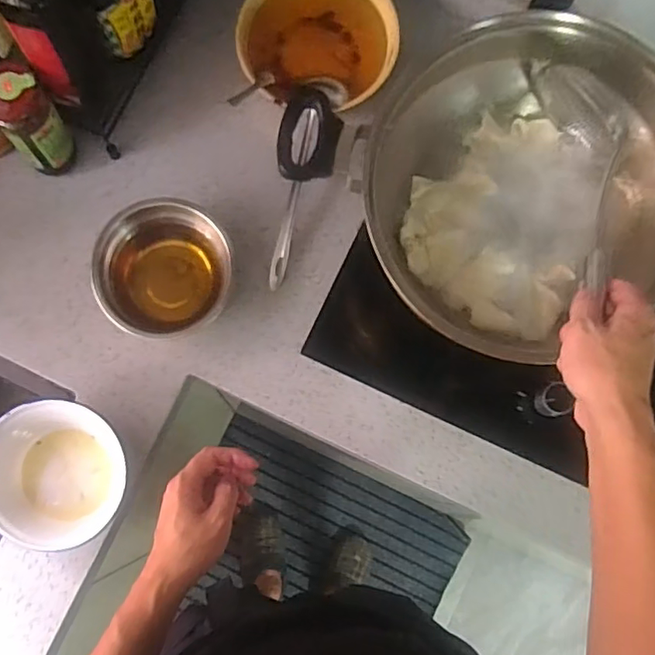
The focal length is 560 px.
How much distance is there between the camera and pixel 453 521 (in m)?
1.375

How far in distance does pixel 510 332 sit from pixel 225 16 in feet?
1.862

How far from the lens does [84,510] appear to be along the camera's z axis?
2.127 feet

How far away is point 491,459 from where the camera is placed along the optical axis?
0.703 m

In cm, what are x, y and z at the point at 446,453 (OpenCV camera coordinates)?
(14.9, 16.5, 70.7)

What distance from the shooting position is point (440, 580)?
133.9cm

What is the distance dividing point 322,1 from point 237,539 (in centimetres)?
108.3

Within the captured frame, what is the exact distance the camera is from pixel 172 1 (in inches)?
30.36

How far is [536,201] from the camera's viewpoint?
2.277ft

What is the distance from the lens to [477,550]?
1.364 metres

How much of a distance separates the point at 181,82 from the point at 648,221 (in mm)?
596

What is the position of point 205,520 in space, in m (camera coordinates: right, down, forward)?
(-0.108, 0.172, 0.466)

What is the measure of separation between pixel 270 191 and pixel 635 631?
644 mm

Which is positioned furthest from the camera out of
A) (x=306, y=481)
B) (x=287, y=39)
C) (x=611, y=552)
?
(x=306, y=481)

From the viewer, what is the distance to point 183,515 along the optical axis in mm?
462

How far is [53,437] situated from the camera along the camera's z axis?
0.668m

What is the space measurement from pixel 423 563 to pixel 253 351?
92.8 cm

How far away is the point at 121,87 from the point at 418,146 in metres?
0.373

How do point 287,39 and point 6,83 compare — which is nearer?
point 6,83

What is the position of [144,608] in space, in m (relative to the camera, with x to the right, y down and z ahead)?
(-0.151, 0.232, 0.416)

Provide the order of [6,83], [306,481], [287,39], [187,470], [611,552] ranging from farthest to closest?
[306,481] → [287,39] → [6,83] → [187,470] → [611,552]

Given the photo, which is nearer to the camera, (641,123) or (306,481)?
(641,123)

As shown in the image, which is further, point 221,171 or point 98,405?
point 221,171
